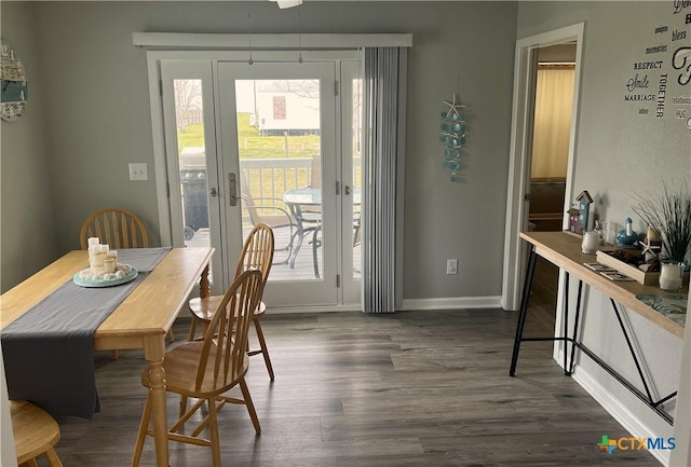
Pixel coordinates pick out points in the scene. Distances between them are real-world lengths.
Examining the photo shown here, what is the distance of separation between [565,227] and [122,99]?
3.09m

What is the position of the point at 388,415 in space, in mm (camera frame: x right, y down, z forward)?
(222, 948, 2902)

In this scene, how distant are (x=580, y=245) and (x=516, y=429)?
3.40 feet

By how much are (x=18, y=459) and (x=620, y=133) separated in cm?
295

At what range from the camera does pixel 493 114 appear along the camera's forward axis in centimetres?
416

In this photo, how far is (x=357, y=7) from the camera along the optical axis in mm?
3930

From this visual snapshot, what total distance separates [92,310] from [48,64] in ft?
7.53

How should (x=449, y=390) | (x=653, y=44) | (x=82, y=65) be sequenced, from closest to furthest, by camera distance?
(x=653, y=44)
(x=449, y=390)
(x=82, y=65)

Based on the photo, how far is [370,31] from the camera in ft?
13.0

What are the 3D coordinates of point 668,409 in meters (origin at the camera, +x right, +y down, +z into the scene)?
(1.47, 0.80, 2.55)

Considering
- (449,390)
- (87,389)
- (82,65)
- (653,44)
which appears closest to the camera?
(87,389)

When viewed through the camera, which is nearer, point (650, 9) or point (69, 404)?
point (69, 404)

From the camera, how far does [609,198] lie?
296cm

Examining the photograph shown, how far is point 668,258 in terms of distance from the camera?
246cm

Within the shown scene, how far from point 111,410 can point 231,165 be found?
6.10ft

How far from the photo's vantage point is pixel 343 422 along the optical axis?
9.34 feet

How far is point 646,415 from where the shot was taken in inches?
105

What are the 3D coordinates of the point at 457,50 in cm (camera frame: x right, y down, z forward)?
(81, -133, 404)

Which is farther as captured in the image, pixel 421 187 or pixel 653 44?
pixel 421 187

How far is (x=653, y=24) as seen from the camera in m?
2.54

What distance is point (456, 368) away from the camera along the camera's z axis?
11.2ft

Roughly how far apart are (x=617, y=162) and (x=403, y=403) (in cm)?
169

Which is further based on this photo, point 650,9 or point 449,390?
point 449,390
